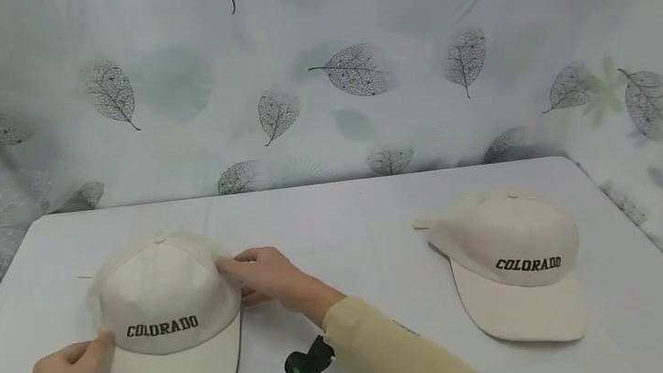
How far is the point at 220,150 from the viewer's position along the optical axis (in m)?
0.765

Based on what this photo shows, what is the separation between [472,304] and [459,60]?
1.382 feet

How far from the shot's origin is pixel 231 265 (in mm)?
559

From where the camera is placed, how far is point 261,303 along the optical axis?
25.25 inches

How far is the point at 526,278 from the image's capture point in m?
0.606

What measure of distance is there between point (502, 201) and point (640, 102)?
0.278m

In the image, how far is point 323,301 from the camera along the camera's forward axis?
47.7 centimetres

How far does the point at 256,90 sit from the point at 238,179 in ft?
0.673

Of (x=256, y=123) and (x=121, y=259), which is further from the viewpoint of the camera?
(x=256, y=123)

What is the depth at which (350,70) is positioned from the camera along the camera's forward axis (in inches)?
27.76

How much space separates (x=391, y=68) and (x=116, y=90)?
439mm

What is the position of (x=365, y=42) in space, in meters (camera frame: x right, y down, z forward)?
(0.054, -0.255, 0.675)

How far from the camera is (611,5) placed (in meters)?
0.652

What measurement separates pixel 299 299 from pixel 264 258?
82 millimetres

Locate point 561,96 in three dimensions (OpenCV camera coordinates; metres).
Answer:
(0.421, -0.183, 0.790)

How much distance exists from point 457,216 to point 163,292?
0.411m

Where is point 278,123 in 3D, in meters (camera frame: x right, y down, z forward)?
(-0.091, -0.119, 0.732)

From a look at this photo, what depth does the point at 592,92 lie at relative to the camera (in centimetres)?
76.0

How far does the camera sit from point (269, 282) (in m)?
0.514
